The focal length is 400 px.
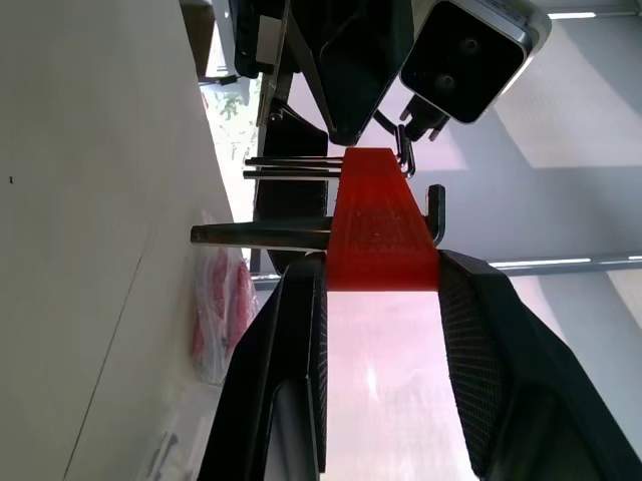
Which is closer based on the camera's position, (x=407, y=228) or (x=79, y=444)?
(x=407, y=228)

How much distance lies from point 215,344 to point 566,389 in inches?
19.11

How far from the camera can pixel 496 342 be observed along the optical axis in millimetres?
64

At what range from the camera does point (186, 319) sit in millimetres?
486

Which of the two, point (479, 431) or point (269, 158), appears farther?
point (269, 158)

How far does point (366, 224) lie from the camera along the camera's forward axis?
108 mm

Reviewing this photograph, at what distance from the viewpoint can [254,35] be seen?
123mm

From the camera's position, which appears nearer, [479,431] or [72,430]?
[479,431]

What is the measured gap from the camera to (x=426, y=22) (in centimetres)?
15.4

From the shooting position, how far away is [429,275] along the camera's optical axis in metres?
0.094

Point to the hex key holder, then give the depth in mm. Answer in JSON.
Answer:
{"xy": [381, 233], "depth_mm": 104}

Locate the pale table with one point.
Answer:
(90, 251)

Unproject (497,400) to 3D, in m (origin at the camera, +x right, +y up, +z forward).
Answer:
(0.029, -0.025, 0.062)

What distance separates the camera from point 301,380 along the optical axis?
0.201 feet

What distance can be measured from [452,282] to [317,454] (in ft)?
0.145

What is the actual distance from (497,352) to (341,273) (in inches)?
1.60

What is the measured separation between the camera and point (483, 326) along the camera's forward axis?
0.068 metres

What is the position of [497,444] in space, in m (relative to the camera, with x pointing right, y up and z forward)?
(0.029, -0.033, 0.063)
